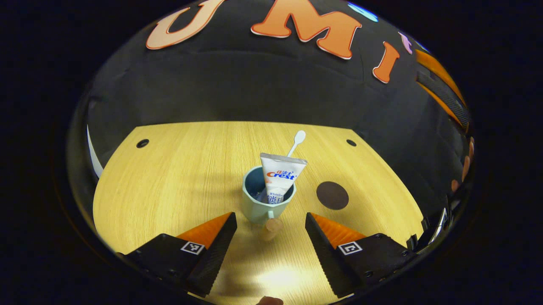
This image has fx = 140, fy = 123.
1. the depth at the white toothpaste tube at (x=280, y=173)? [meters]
0.140 meters
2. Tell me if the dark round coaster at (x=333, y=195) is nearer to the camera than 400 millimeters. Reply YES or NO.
YES
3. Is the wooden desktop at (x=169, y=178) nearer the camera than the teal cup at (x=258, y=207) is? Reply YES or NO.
NO
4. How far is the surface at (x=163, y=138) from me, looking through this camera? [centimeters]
37.5 centimeters
